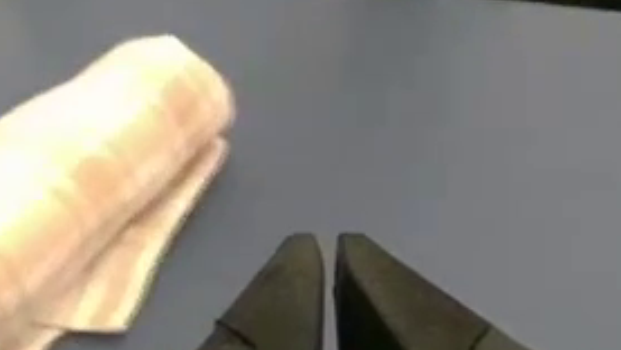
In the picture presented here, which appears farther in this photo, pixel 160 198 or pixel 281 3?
pixel 281 3

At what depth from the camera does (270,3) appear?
23.79 inches

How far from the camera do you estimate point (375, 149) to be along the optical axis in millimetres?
426

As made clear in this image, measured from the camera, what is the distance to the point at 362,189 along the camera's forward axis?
0.39 metres

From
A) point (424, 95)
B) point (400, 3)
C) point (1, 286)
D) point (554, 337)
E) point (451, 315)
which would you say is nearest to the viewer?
point (451, 315)

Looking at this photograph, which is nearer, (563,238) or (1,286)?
(1,286)

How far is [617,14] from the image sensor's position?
662mm

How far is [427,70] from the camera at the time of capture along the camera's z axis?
1.716 feet

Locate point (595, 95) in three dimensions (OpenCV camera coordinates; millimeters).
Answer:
(196, -55, 515)

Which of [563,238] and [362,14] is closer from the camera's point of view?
[563,238]

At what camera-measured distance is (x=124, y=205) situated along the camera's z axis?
0.31m

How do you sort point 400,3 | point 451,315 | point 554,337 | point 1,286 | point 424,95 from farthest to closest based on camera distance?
point 400,3, point 424,95, point 554,337, point 1,286, point 451,315

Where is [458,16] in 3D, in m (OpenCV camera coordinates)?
(0.124, -0.134, 0.621)

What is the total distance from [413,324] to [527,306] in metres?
0.27

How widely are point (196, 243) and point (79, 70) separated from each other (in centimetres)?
19.2

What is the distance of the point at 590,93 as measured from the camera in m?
0.52

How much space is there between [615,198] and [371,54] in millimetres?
202

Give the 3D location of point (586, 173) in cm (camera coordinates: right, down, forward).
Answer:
(15.7, -0.1, 42.9)

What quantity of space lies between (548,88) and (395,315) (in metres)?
0.47

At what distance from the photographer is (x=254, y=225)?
0.36 m

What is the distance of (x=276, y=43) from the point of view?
0.54 metres

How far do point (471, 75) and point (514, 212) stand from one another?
162mm

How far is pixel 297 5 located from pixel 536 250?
32.3 centimetres
